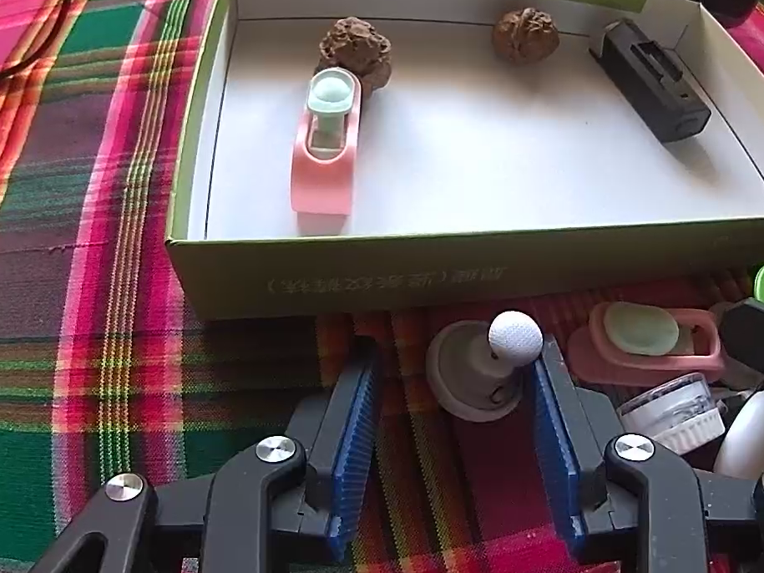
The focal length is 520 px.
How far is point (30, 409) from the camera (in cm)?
9.4
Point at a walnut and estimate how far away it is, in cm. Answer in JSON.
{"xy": [523, 34], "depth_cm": 20.1}
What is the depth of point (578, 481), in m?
0.071
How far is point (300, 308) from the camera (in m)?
0.126
